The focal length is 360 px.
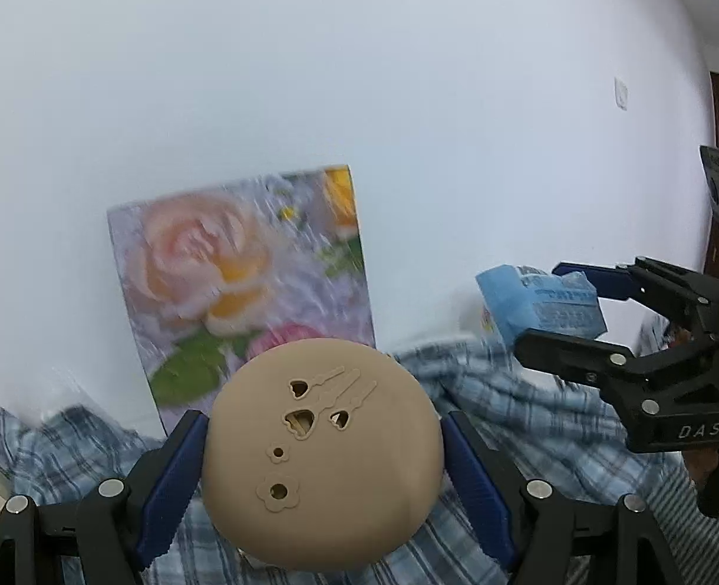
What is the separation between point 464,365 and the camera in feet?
1.501

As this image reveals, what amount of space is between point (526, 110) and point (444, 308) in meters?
0.425

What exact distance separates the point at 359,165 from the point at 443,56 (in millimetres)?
245

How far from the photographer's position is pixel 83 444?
0.302 metres

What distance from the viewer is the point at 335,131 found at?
440 mm

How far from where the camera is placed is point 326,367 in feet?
0.392

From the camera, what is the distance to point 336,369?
0.391ft

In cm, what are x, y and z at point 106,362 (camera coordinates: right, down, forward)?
(-32.5, 8.7, 37.9)

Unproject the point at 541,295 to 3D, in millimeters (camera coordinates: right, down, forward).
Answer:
(87, 0, 158)

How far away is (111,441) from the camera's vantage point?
1.064 ft

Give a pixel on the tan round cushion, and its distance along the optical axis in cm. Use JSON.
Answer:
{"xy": [323, 460], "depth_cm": 9.8}

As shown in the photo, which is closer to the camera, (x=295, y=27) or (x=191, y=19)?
(x=191, y=19)

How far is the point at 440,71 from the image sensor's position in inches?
19.03

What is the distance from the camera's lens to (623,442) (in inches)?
13.02

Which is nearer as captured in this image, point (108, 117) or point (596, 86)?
point (108, 117)

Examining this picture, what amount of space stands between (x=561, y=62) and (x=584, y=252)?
47.5cm

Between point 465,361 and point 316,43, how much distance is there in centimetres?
46.5
